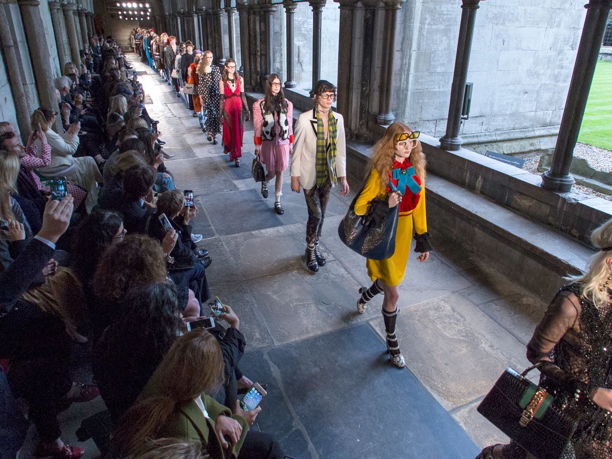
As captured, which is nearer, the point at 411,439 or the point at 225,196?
the point at 411,439

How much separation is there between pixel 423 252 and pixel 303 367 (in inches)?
49.2

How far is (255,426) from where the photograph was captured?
9.47 feet

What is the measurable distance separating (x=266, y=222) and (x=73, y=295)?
3414 mm

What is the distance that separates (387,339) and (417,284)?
4.01 ft

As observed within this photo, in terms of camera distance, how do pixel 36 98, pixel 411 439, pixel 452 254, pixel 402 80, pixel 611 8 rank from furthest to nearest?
pixel 402 80, pixel 36 98, pixel 452 254, pixel 611 8, pixel 411 439

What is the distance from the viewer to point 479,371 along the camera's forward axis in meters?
3.39

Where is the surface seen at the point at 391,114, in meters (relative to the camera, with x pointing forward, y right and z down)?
(7.35, 1.40, -1.91)

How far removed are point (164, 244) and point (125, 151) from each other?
1599 millimetres

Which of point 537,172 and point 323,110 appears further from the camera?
point 537,172

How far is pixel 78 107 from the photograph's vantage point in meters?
6.50

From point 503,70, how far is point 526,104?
986mm

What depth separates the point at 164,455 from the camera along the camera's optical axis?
127 cm

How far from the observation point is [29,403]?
240cm

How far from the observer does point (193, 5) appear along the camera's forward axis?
21152 mm

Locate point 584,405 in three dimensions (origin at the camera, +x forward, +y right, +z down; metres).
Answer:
(1.95, 1.18, 0.75)

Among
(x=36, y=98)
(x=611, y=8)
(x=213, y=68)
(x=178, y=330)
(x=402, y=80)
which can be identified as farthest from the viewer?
(x=213, y=68)

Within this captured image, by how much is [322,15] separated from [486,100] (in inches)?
177

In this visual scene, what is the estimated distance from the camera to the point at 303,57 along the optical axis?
1155 cm

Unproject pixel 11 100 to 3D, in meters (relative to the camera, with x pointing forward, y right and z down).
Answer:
(5.43, -3.70, -1.62)

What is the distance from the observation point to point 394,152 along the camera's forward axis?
3096 mm

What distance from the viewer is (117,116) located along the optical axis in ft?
20.3

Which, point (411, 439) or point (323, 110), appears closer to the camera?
point (411, 439)
